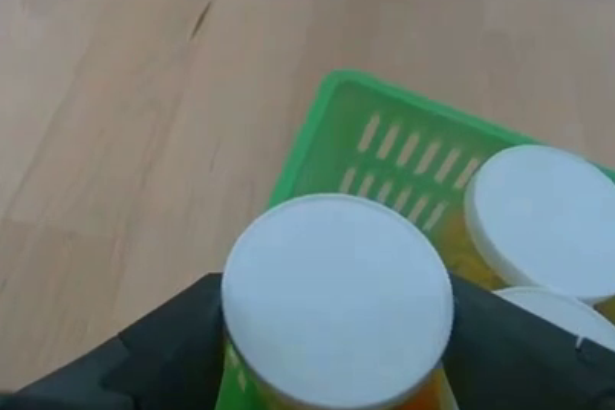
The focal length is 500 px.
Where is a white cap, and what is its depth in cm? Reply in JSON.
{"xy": [337, 283], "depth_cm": 9.7}
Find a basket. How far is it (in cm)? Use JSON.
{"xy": [392, 149], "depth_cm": 16.5}
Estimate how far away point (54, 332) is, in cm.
15.9
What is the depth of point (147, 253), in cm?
17.6
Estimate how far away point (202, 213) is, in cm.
18.7
